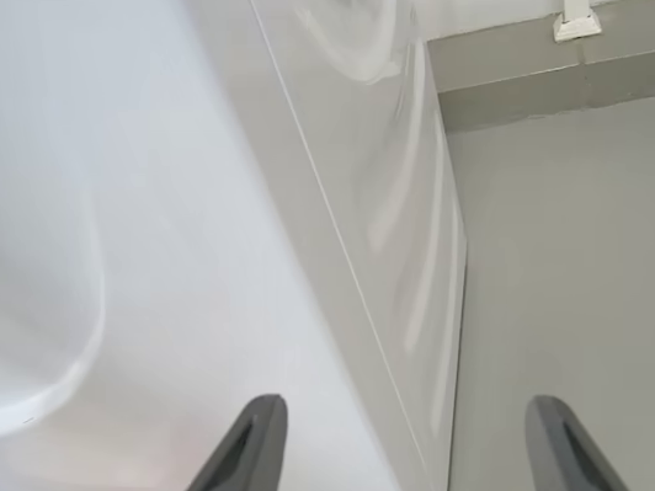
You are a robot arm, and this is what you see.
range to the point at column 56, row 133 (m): 0.251
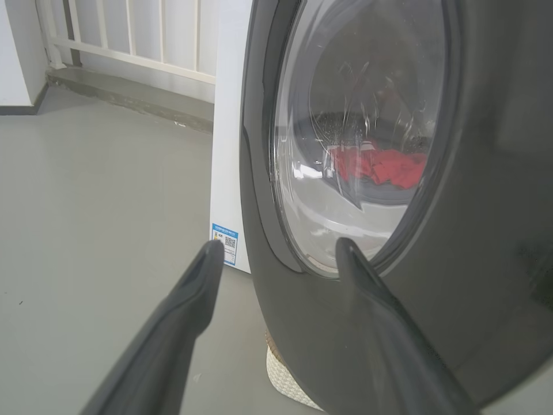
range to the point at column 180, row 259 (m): 0.686
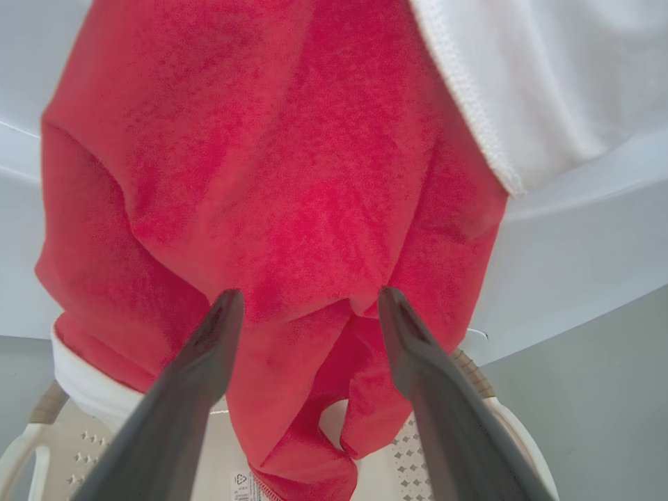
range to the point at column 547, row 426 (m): 0.404
